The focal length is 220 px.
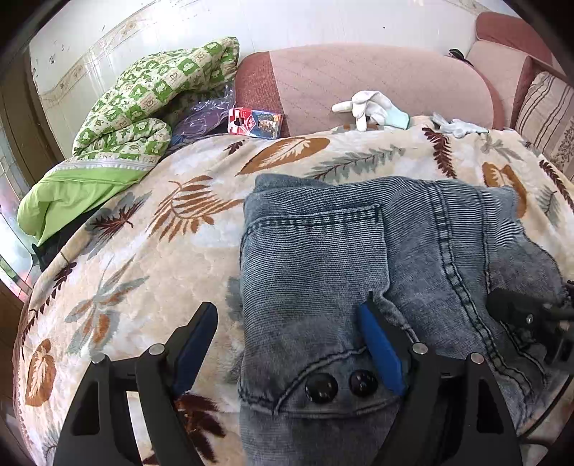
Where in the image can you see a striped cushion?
(545, 108)

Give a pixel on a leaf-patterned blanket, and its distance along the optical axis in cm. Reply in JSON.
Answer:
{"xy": [144, 251], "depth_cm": 22.3}

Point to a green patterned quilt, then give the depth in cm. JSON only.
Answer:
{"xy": [144, 93], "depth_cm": 29.6}

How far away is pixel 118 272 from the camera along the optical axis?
21.0 cm

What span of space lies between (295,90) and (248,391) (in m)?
0.47

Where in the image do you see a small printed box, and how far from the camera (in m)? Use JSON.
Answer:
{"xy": [255, 124], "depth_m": 0.395}

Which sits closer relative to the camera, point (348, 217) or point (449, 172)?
point (348, 217)

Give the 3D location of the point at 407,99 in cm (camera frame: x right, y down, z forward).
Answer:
(26.9, -32.5, 35.2)

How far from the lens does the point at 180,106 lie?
16.33 inches

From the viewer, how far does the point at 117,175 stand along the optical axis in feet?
0.98

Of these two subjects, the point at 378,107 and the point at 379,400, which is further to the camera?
the point at 378,107

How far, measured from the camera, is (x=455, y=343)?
7.5 centimetres

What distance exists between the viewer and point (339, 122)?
0.39 metres

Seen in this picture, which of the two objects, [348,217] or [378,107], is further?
[378,107]

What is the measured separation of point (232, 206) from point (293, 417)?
227 millimetres

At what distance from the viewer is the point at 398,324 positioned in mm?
95

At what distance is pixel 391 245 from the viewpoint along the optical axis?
0.12 m

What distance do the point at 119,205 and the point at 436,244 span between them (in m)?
0.46

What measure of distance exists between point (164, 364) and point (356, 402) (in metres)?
0.08

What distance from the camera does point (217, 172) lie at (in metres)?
0.32

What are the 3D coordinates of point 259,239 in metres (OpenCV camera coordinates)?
(-0.016, -0.004, 0.127)
